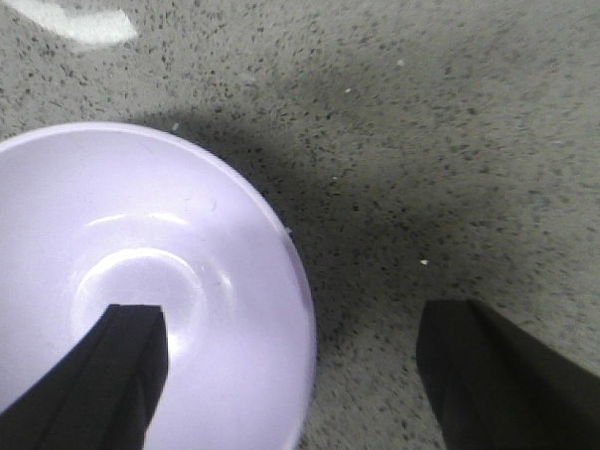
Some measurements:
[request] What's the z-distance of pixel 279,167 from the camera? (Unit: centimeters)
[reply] 21
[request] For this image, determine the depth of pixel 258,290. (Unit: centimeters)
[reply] 18
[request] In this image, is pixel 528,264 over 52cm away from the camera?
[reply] no
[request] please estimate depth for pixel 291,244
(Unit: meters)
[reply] 0.16
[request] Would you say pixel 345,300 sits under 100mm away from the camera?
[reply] no
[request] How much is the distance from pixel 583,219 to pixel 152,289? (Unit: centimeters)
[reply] 19
